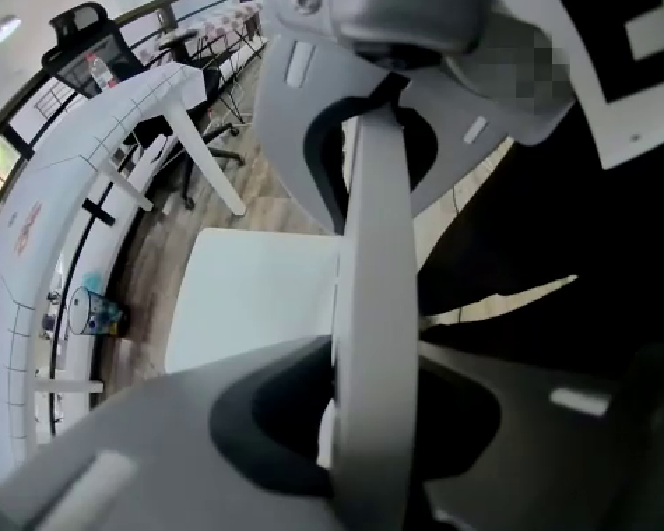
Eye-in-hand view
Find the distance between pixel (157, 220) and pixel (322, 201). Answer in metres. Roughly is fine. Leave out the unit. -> 1.43
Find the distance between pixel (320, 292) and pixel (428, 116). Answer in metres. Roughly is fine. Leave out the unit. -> 0.42
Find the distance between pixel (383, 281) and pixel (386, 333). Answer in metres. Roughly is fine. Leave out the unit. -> 0.02
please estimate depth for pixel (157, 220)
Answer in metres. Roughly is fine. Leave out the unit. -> 1.05
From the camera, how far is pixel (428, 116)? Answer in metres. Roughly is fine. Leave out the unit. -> 0.06
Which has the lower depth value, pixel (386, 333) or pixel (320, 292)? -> pixel (386, 333)
